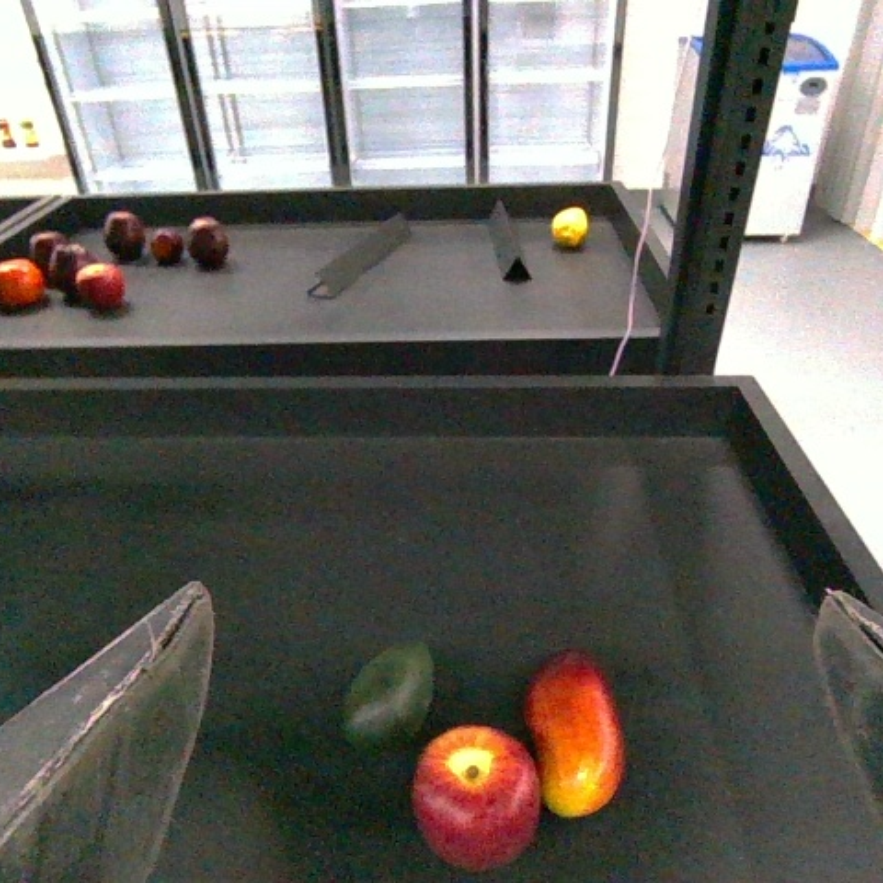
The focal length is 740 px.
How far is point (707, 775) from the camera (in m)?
0.499
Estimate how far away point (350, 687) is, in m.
0.542
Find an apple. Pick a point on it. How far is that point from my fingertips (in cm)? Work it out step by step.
Where the fingertips would meet: at (510, 614), depth ≈ 10.0 cm
Apple: at (475, 786), depth ≈ 44.2 cm
Forward = object depth − fingertip depth = 44.2 − 10.0 = 34.2 cm
Right of the fingertips ≈ 0.6 cm
Down from the fingertips ≈ 18.1 cm
Total distance = √(forward² + right² + down²) = √(34.2² + 0.6² + 18.1²) = 38.7 cm
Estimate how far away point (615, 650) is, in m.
0.596
